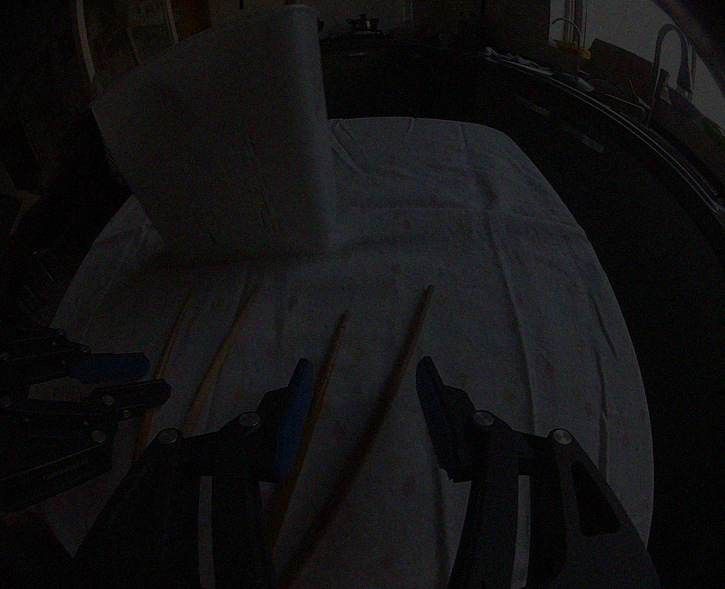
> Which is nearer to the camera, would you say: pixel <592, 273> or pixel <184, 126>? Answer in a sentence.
When pixel <592, 273> and pixel <184, 126> are compared by distance to the camera, the closer is pixel <184, 126>.
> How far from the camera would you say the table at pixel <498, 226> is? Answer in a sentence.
The depth of the table at pixel <498, 226> is 19.8 centimeters.
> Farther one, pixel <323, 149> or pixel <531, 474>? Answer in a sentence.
Between pixel <531, 474> and pixel <323, 149>, the one that lies farther from the camera is pixel <323, 149>.
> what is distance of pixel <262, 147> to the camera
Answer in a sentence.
Looking through the camera, pixel <262, 147> is about 12.0 centimeters away.
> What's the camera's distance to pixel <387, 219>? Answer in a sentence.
Pixel <387, 219> has a depth from the camera of 20.6 centimeters.
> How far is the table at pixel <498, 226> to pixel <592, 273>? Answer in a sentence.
Taking depth into account, the table at pixel <498, 226> and pixel <592, 273> are 9.1 centimeters apart.
